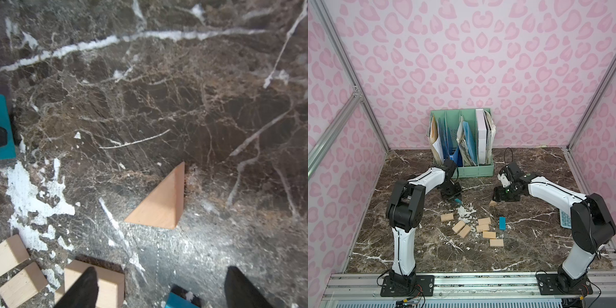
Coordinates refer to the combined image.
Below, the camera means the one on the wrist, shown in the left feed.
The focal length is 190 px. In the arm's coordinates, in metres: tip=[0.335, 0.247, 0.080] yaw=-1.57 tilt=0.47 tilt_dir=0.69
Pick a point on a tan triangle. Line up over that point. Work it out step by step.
Tan triangle: at (163, 204)
Where the gripper would land: (186, 225)
Offset right in the image ~ -0.011 m
Offset up in the image ~ 0.024 m
Image right, in the arm's axes = (cos(yaw), sin(yaw)) = (cos(-1.57), sin(-1.57)) = (0.001, -1.000)
Image up, in the arm's axes = (-sin(yaw), cos(yaw)) = (1.000, 0.001)
Move = offset right * image right + offset up * image up = -0.011 * (0.001, -1.000) + 0.024 * (1.000, 0.001) = (0.024, 0.011) m
Goal = tip + move = (0.335, 0.247) + (0.024, 0.011) = (0.359, 0.258) m
Length of the move = sqrt(0.024**2 + 0.011**2) = 0.026 m
Lined up before the move (within 0.02 m)? 0.026 >= 0.02, so no
